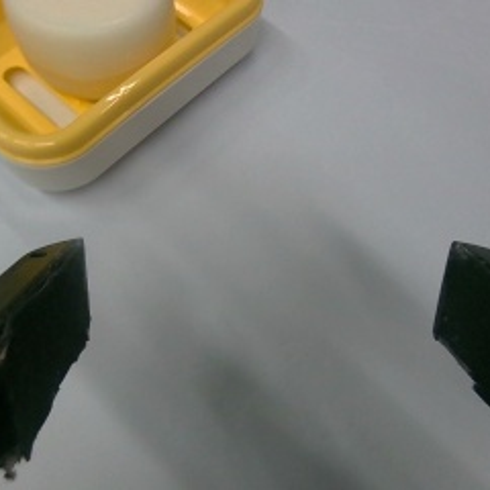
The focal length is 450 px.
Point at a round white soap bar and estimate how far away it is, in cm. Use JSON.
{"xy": [86, 39], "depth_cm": 15.6}
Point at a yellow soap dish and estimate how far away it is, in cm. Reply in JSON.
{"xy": [60, 135], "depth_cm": 15.0}
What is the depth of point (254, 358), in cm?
16.1
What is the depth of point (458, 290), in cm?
8.6
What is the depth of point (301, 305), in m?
0.170
